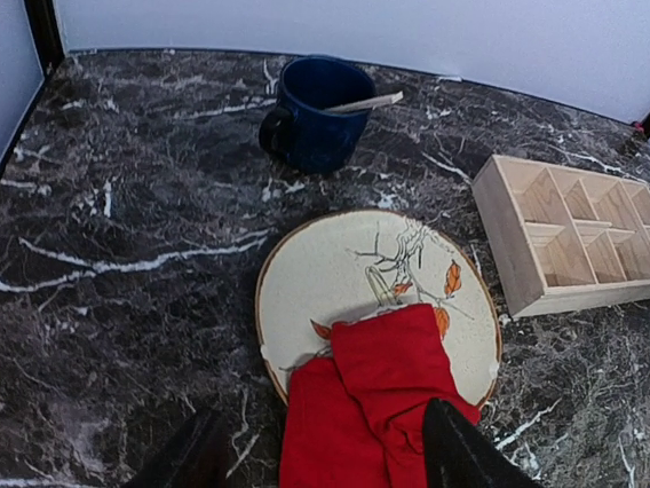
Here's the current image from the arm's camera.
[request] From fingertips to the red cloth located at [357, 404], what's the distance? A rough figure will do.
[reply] 7 in.
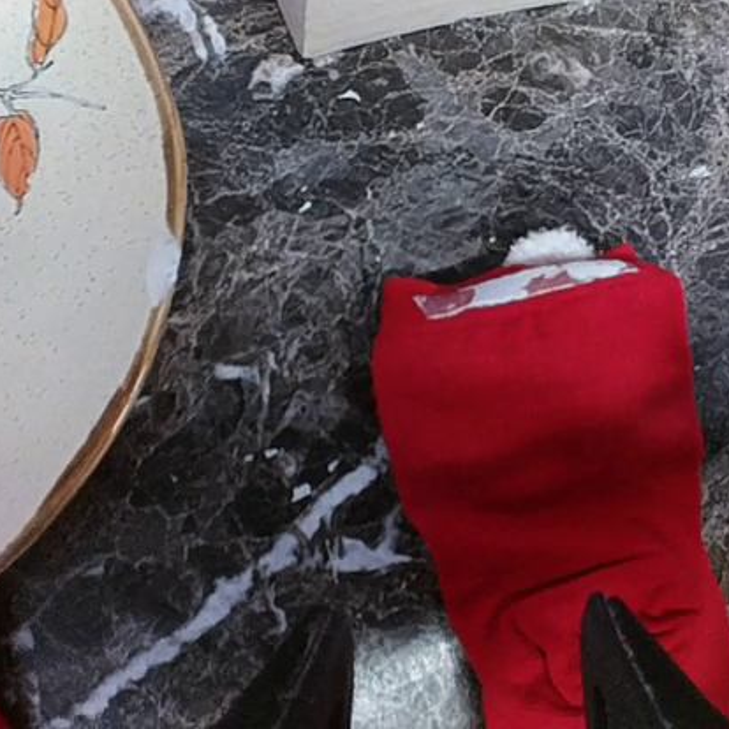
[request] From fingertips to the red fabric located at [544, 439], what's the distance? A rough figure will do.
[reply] 2 in.
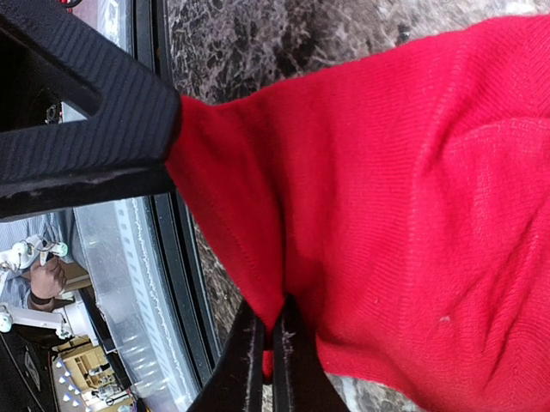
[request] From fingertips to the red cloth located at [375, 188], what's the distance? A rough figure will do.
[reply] 2 in.
